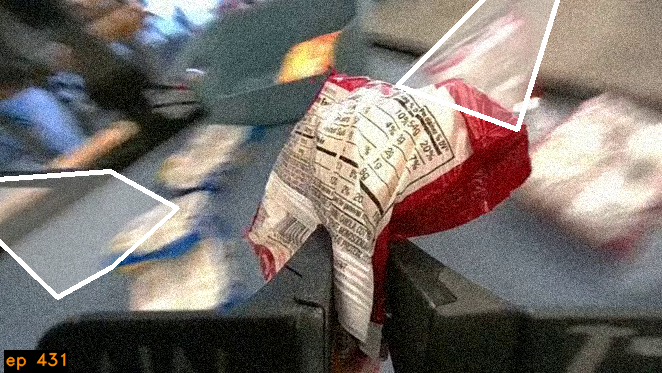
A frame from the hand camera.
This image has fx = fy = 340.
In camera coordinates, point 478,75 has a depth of 0.311 m.
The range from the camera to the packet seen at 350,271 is 0.081 m.
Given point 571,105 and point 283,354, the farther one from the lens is point 571,105.
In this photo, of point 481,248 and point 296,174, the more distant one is point 481,248.
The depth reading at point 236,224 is 0.400 m.
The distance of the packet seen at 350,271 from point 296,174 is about 0.047 m.
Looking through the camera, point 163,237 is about 0.333 m away.
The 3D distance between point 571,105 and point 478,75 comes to 0.140 m.
